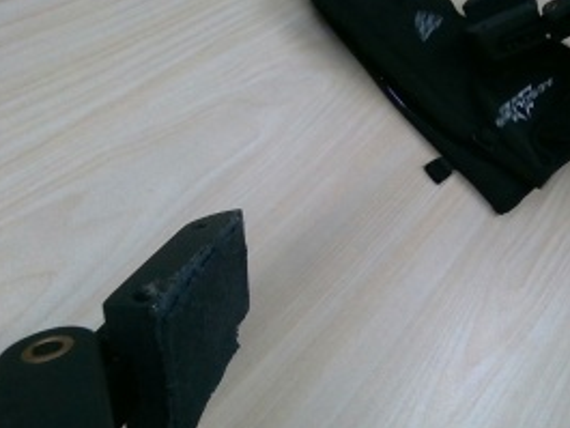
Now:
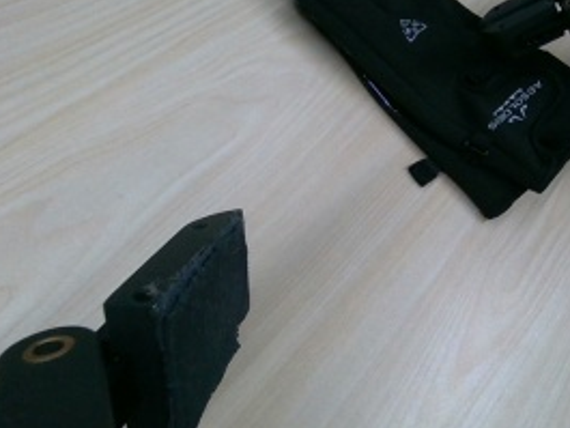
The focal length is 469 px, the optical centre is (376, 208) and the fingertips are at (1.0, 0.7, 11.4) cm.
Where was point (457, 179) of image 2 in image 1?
[470, 177]
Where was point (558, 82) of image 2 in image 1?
out of view
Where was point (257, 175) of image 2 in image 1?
[277, 173]
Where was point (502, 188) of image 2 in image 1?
[512, 185]
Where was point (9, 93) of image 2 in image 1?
[48, 93]
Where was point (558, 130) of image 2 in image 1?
[560, 130]
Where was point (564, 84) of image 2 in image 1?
out of view
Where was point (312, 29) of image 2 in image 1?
[331, 34]
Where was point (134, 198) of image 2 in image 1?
[163, 193]
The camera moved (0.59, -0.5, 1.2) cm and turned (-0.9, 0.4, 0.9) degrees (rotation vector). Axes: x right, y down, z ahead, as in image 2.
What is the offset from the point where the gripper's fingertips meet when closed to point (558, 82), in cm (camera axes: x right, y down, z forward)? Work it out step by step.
Match in image 1: out of view, so can't triangulate
Depth ≈ 30.5 cm
Right of the camera = (x - centre x) × depth / focal length = (558 - 376) × 30.5 / 469 = 11.8 cm
Down from the camera = (y - centre y) × depth / focal length = (82 - 208) × 30.5 / 469 = -8.2 cm
From the fingertips = (right, down, depth) - fingertips = (11.8, -8.2, 30.5) - (1.0, 0.7, 11.4) = (10.8, -8.9, 19.1) cm
Between the fingers? no
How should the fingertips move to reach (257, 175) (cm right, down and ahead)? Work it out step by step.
Match in image 1: (277, 173)
Lens distortion: small, but the parallax is too slight for a reliable depth
Depth ≈ 23.1 cm
Right of the camera = (x - centre x) × depth / focal length = (257 - 376) × 23.1 / 469 = -5.9 cm
Down from the camera = (y - centre y) × depth / focal length = (175 - 208) × 23.1 / 469 = -1.6 cm
From the fingertips = (right, down, depth) - fingertips = (-5.9, -1.6, 23.1) - (1.0, 0.7, 11.4) = (-6.9, -2.3, 11.7) cm
Between the fingers? no
